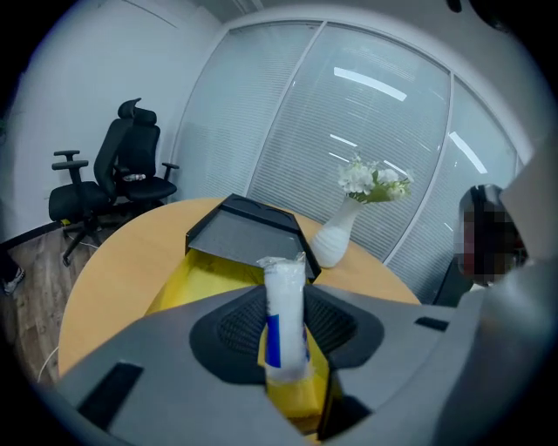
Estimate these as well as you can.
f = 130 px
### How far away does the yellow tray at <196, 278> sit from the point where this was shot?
17.7 centimetres

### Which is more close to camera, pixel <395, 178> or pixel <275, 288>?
pixel <275, 288>

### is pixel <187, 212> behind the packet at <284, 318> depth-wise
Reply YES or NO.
YES

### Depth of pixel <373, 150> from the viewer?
61.8 centimetres

